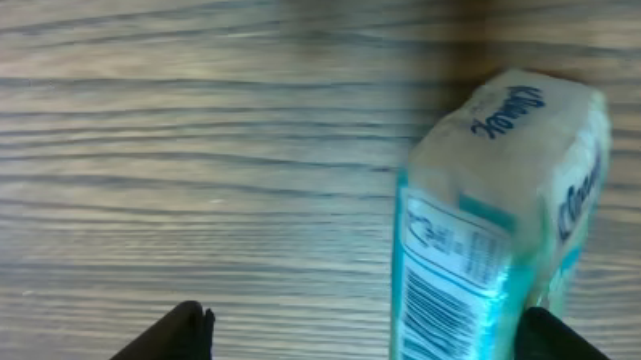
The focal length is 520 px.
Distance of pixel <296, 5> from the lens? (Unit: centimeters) 11.6 cm
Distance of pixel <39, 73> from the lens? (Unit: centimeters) 14.0 cm
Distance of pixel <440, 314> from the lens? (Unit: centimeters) 8.7 cm
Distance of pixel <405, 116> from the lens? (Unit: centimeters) 12.6 cm
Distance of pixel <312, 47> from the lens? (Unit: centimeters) 12.1 cm
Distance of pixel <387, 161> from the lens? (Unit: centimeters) 13.4 cm
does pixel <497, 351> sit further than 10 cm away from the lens no
